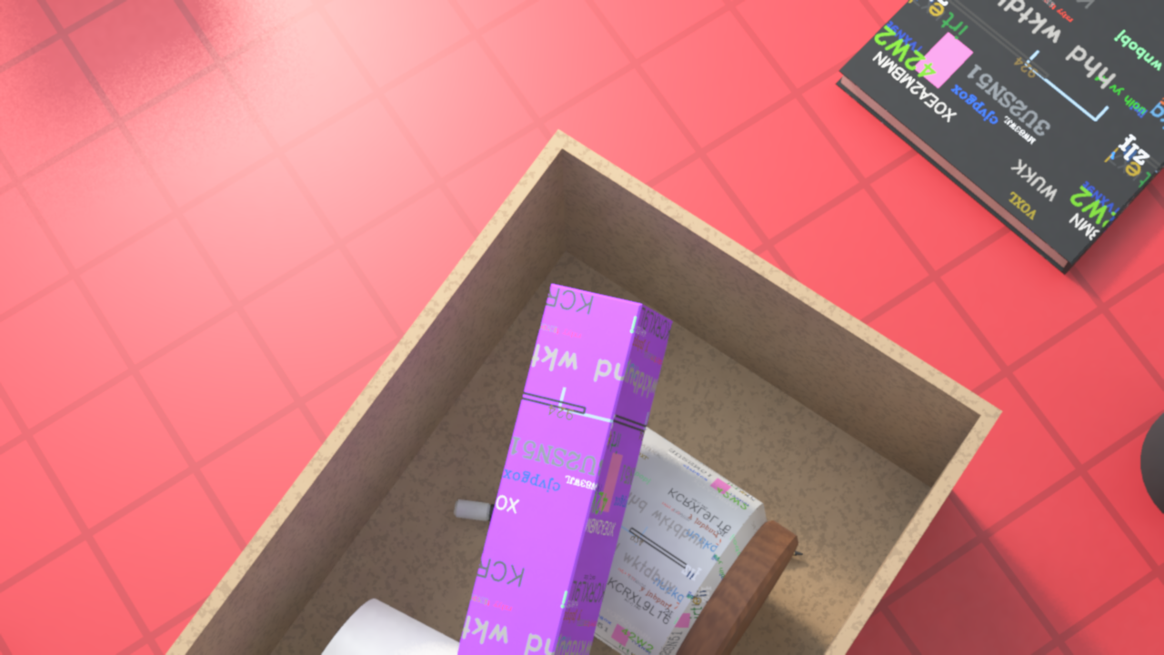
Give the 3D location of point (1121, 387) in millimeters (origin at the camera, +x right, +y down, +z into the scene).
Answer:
(233, 26, 890)

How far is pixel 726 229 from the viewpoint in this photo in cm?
91.3

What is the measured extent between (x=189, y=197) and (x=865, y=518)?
32.9cm

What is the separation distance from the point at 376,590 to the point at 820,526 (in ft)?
0.619

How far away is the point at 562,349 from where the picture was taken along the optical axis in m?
0.734

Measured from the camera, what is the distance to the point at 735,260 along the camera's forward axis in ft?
2.571

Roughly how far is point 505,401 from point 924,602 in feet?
0.644

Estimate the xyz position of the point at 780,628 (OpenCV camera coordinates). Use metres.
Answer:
(0.083, 0.125, 0.856)

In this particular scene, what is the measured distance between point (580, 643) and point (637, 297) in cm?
20.1

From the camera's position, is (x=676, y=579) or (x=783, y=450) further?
(x=783, y=450)

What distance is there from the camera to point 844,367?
0.811 meters

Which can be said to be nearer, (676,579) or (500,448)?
(676,579)

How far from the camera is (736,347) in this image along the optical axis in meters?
0.875

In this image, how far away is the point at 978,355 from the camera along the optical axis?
0.895 metres

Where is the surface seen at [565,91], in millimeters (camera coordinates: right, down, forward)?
(-8, -107, 933)

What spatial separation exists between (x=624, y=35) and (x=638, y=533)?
0.267m

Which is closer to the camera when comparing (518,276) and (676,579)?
(676,579)

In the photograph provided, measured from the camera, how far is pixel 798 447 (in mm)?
879

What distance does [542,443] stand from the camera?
28.79 inches

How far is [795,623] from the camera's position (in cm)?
85.6

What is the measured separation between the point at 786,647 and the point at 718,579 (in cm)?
9.1
